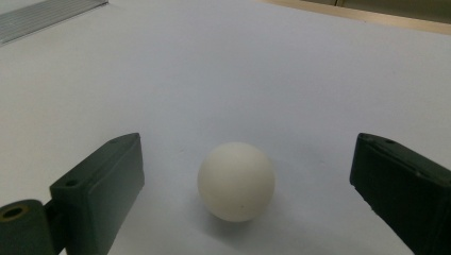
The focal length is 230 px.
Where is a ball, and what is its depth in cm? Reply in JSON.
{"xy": [237, 181], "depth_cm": 10.7}
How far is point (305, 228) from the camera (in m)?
0.124
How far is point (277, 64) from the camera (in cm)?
23.4
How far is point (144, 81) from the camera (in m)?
0.219
